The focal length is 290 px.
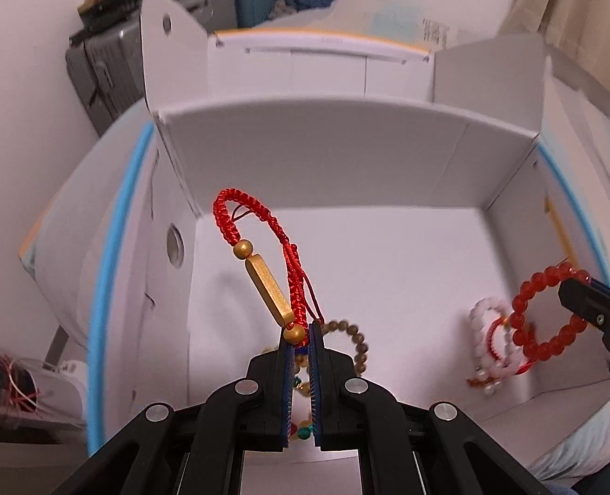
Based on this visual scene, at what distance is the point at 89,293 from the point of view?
9.27 inches

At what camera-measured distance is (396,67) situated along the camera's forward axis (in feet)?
1.189

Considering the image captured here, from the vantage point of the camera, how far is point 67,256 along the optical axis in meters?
0.253

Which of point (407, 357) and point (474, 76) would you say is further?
point (474, 76)

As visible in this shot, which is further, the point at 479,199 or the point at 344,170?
the point at 479,199

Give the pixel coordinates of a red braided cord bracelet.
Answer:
[265, 257]

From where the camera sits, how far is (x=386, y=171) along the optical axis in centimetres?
24.0

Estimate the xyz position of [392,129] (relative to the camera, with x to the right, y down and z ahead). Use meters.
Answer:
(0.068, -0.092, 0.201)

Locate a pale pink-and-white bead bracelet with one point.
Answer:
(486,332)

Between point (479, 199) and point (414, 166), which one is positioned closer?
point (414, 166)

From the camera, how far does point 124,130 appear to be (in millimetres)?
373

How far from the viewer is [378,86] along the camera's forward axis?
0.376 meters

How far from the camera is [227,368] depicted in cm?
20.1

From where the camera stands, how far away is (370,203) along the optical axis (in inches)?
10.99

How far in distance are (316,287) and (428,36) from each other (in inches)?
37.22

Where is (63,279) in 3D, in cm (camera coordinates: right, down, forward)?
(-28.0, 3.2, 24.3)

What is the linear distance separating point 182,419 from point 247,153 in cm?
19.0

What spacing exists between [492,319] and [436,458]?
23.7 centimetres

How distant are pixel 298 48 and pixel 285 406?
0.425 m

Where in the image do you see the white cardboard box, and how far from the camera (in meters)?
(349, 155), 0.222 meters
